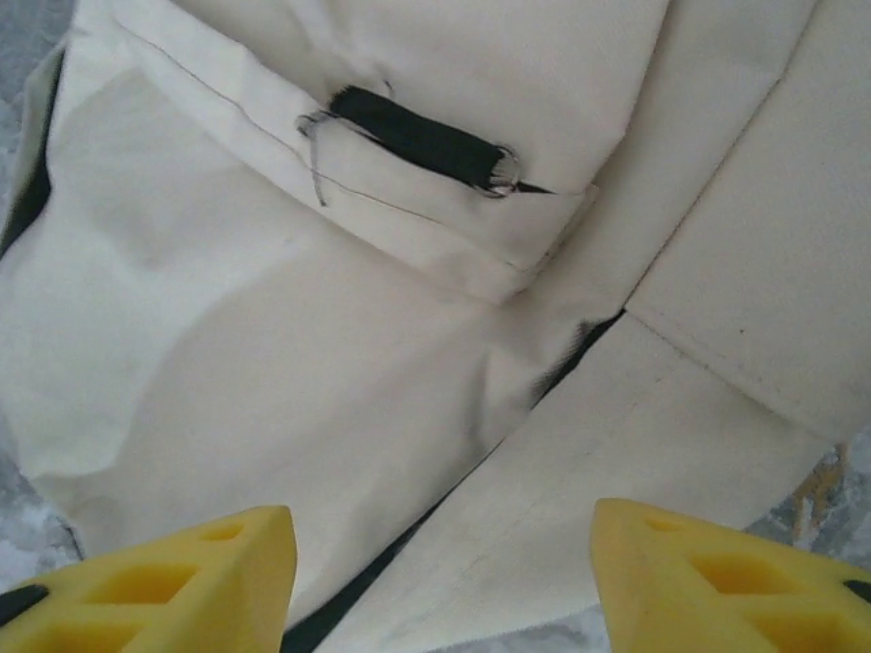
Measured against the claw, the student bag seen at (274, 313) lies left.
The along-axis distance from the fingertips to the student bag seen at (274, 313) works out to 100 mm.
